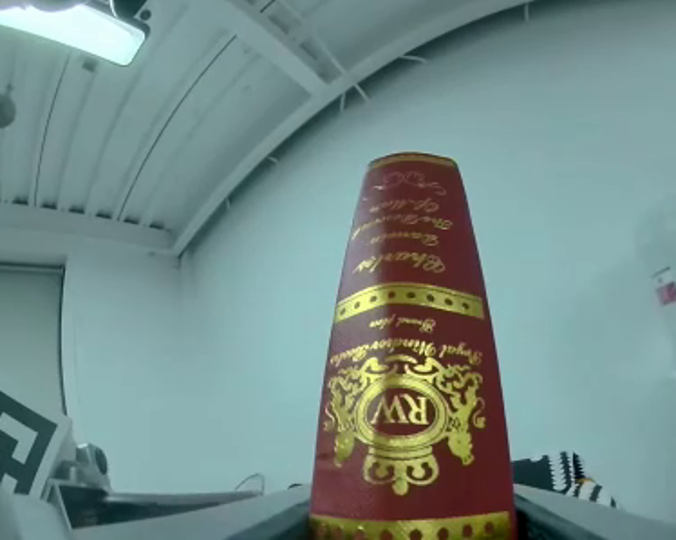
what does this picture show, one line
A wrist or gripper camera view of an upside-down dark red book with gold decoration, in a room with pale walls and a ribbed ceiling.

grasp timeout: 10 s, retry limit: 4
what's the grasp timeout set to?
The grasp timeout is set to 10 s.

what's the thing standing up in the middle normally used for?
It looks like a book, so it's normally used for reading.

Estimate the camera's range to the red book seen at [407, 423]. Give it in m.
0.07

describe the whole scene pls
A dark red book with gold bands and lettering stands in the middle, its spine facing the camera and the text upside down. Behind it is a plain pale wall, with a ribbed ceiling and a bright light at the top left. A black-and-white patterned panel is partly visible at the lower left.

